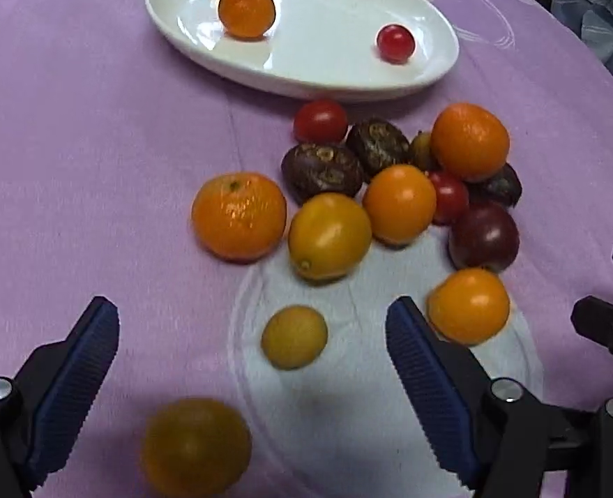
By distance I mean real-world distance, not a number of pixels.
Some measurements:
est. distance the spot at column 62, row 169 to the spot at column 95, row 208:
35 millimeters
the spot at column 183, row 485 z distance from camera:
121 millimeters
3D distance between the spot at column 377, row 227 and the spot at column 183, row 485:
146 millimeters
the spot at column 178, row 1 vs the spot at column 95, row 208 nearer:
The spot at column 95, row 208
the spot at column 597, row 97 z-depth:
379 millimeters
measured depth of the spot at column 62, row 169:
205 millimeters
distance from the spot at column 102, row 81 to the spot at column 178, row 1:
110 millimeters
